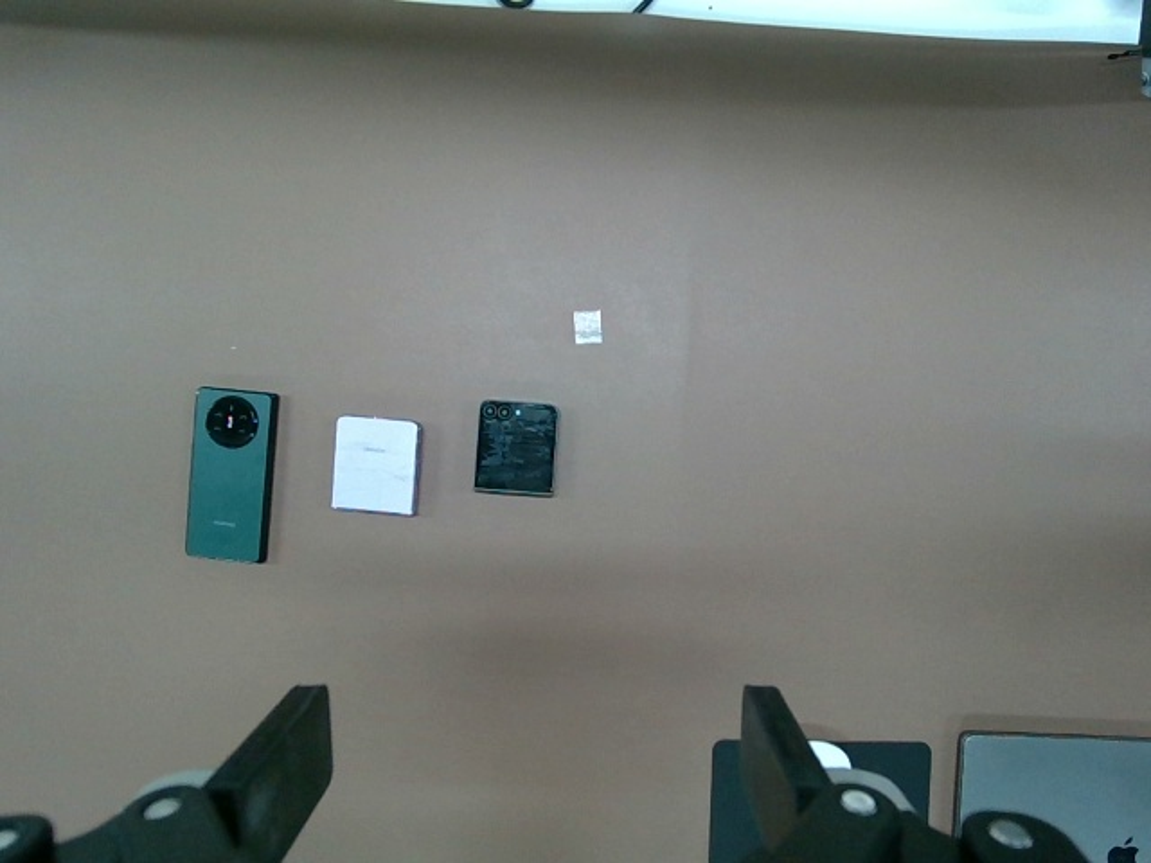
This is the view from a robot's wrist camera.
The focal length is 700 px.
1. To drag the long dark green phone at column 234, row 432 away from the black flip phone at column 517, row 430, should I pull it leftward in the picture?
yes
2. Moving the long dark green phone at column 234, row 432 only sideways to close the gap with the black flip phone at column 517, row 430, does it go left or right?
right
